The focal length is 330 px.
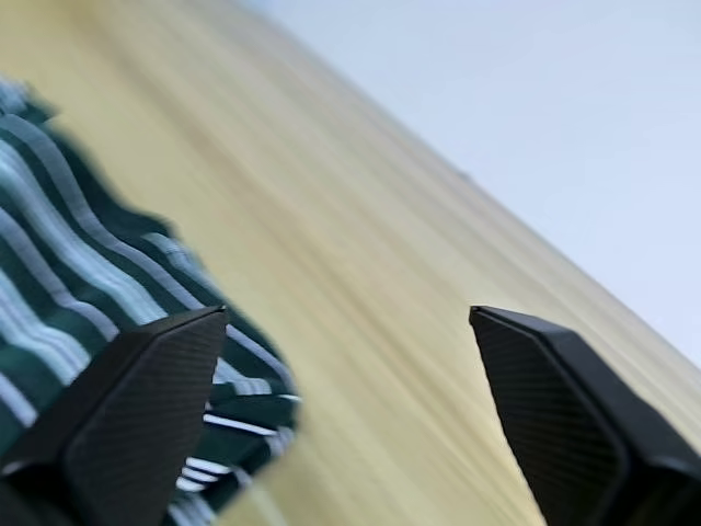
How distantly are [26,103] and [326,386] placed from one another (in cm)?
27.1

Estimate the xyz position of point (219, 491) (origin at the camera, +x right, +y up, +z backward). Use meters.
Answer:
(-0.050, -0.078, -0.126)

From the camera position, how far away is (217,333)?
9.3cm

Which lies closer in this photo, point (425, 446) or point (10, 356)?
point (10, 356)

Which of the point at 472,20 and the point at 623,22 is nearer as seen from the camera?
the point at 623,22

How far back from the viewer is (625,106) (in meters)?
0.468

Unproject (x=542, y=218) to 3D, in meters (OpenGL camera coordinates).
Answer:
(0.328, 0.111, -0.570)

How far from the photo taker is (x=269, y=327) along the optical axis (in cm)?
19.0

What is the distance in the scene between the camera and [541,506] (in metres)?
0.069

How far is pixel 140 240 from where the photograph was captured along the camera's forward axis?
187 mm

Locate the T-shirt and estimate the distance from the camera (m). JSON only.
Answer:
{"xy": [65, 285], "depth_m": 0.151}

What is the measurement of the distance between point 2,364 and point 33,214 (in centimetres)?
8.4

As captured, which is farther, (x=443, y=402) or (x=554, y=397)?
(x=443, y=402)

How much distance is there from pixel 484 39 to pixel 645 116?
27.1 centimetres

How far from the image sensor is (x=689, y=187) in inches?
17.60

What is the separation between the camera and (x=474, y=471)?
18.7cm

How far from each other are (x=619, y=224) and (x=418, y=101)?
40.6cm

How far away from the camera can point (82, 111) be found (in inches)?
9.47
